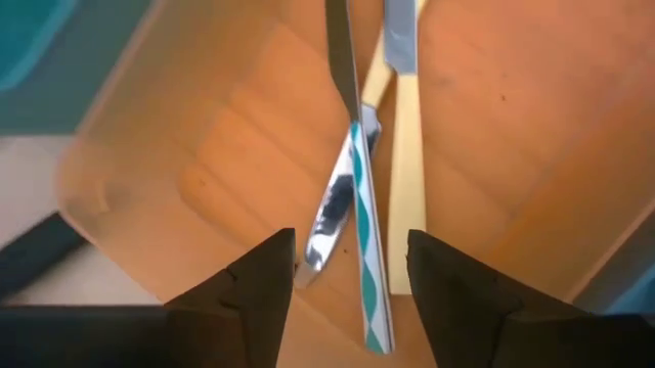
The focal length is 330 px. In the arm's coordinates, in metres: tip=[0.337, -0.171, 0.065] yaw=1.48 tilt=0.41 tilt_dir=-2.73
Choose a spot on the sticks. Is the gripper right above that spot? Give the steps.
Sticks: at (360, 205)
Spot straight below the gripper: (371, 221)
Offset right in the image ≈ -0.006 m
Offset up in the image ≈ 0.009 m
Image right, in the arm's axes = (cos(yaw), sin(yaw)) = (cos(1.48), sin(1.48)) = (0.091, 0.996)
Image up, in the arm's axes = (-sin(yaw), cos(yaw)) = (-0.996, 0.091)
Move = offset right · image right + offset up · image up = -0.006 · (0.091, 0.996) + 0.009 · (-0.996, 0.091) = (-0.010, -0.005) m
New position = tip + move = (0.337, -0.171) + (-0.010, -0.005) = (0.327, -0.176) m
Length of the move = √((-0.010)² + (-0.005)²) = 0.011 m
Lined up (within 0.02 m)? 0.011 < 0.02, so yes
